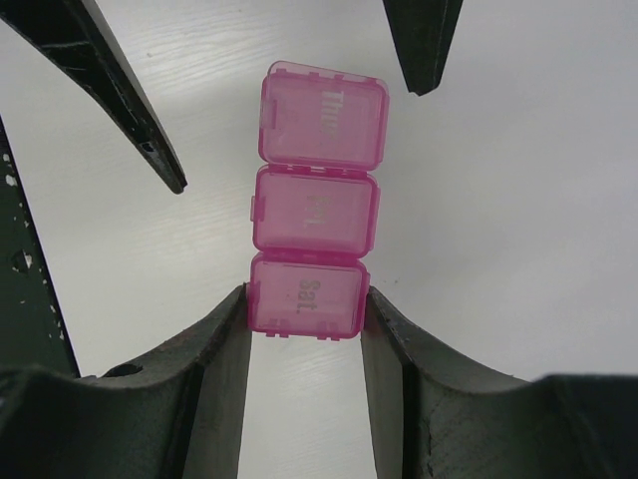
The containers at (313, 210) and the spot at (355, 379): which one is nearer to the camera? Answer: That's the containers at (313, 210).
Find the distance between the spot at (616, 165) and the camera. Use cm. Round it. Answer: 32 cm from the camera.
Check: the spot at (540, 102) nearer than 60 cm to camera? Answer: yes
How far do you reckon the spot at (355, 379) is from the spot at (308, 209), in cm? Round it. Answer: About 23 cm apart.
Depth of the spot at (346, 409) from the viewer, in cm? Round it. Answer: That's 32 cm.
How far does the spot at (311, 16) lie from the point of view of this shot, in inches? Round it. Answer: The depth is 12 in.
